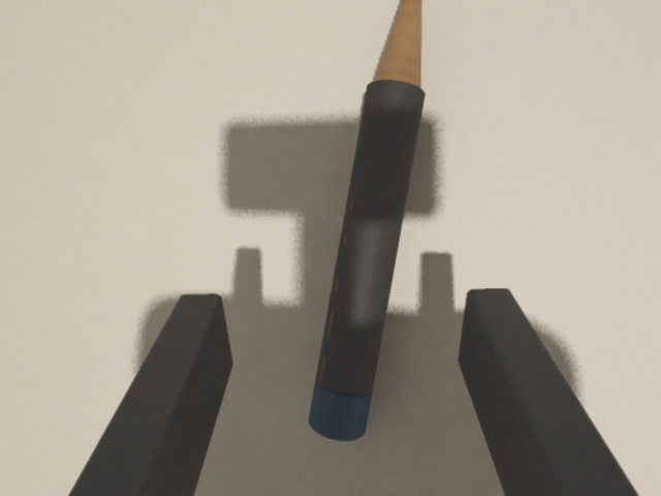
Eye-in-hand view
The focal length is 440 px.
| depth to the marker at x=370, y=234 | 0.11 metres |
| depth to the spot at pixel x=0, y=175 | 0.17 metres |
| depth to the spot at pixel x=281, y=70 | 0.14 metres |
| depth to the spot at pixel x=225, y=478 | 0.14 metres |
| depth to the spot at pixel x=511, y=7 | 0.12 metres |
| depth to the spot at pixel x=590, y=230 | 0.11 metres |
